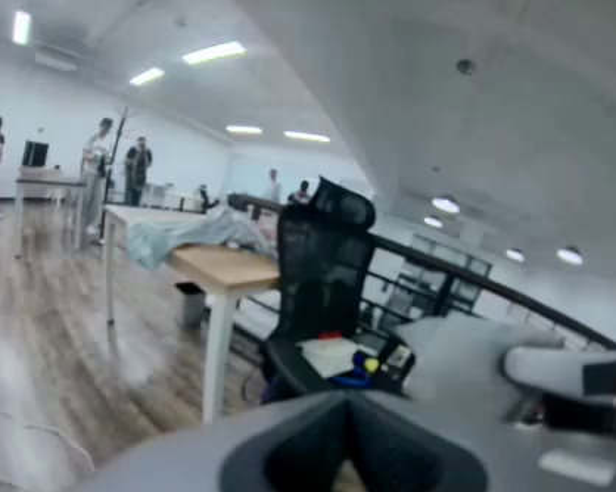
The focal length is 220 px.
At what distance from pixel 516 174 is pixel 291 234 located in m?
4.49

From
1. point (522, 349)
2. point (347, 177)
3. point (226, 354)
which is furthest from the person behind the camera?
point (347, 177)

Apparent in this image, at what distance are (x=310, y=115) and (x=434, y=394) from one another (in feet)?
16.32

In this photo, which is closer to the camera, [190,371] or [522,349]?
[522,349]

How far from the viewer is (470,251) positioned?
5.60 metres

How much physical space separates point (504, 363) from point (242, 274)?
0.69 metres

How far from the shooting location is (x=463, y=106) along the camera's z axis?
2433 mm

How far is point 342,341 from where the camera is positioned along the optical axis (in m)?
0.86

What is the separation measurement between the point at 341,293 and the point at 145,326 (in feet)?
4.57

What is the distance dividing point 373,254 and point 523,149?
3.61m

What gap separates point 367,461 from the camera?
67mm

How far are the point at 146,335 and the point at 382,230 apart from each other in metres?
6.33

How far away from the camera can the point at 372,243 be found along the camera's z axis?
103.5 centimetres

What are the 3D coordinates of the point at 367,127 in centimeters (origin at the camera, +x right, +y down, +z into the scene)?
(73.1, -158.1, 273.3)

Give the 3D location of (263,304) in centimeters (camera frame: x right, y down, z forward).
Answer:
(-36.5, 45.4, 172.2)

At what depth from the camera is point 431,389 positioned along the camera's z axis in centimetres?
12.4

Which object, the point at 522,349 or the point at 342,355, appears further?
the point at 342,355

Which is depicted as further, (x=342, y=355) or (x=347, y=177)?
(x=347, y=177)

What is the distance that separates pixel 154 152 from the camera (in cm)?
440.2

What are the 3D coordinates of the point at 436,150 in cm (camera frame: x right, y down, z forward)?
(226.5, -182.5, 355.2)

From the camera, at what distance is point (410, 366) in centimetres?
117.8

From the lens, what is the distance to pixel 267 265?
2.855 ft

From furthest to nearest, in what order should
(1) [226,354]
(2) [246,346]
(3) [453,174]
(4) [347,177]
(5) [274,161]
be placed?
(5) [274,161] → (4) [347,177] → (3) [453,174] → (2) [246,346] → (1) [226,354]
